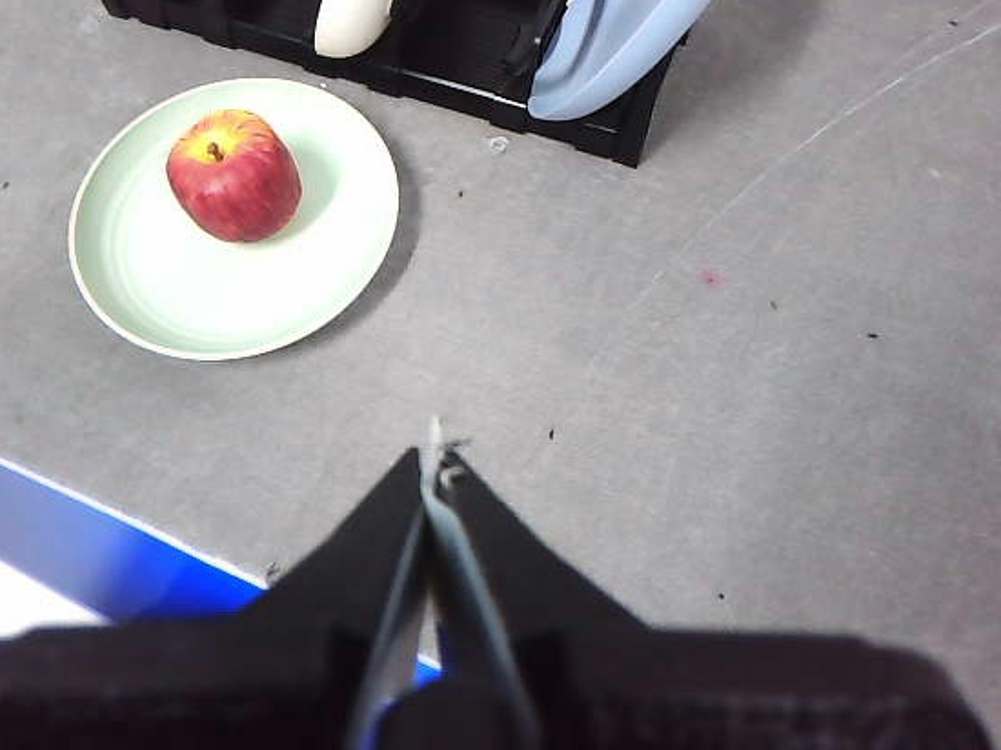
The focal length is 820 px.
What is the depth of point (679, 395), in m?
0.449
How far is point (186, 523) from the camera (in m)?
0.438
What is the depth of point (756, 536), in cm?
41.5
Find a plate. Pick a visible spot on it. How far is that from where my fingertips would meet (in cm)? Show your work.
Where the fingertips would meet: at (432, 468), depth ≈ 13.4 cm
Plate: at (292, 250), depth ≈ 50.3 cm
Forward = object depth - fingertip depth = 50.3 - 13.4 = 36.9 cm
Right of the fingertips ≈ -8.7 cm
Down from the fingertips ≈ -6.3 cm
Total distance = √(forward² + right² + down²) = √(36.9² + (-8.7)² + (-6.3)²) = 38.4 cm
